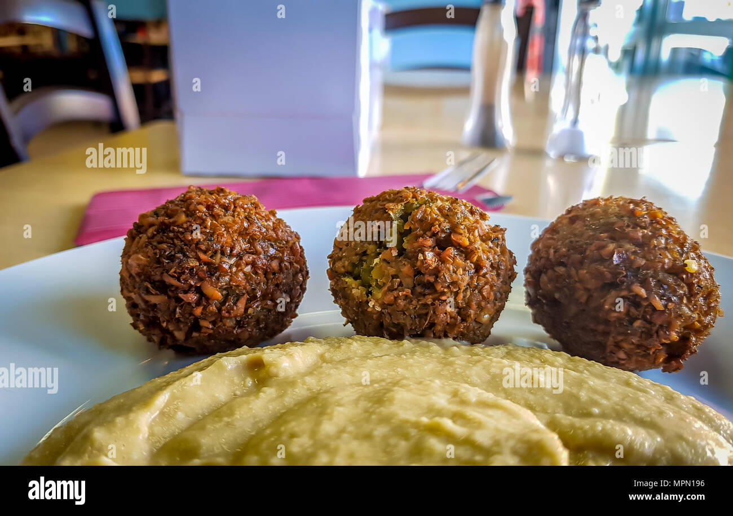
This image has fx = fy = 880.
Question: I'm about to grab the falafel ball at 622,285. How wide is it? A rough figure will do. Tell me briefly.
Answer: 4 centimetres wide.

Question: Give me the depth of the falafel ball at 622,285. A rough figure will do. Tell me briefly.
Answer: Depth: 21 centimetres.

